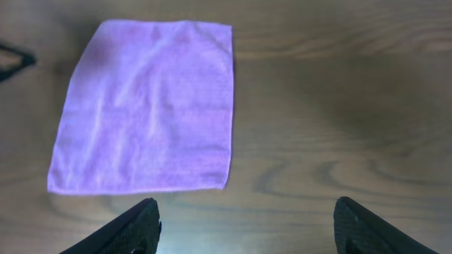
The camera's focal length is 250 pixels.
the cloth at (x=144, y=140) observed depth (centimetres) = 40
the cloth at (x=144, y=140) sideways distance from gripper (centimetres; count right as positive) = -16
